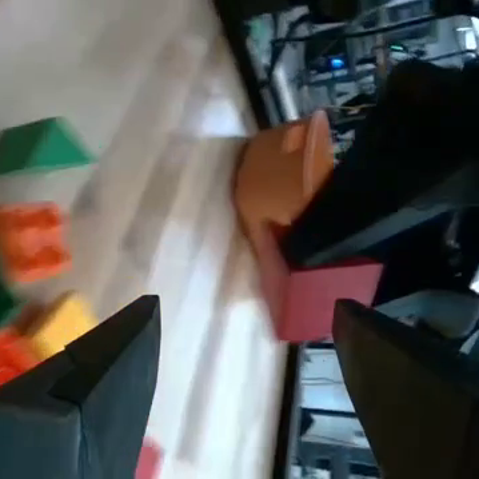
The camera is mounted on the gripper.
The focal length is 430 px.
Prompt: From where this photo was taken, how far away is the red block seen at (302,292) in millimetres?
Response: 135

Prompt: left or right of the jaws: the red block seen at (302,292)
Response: right

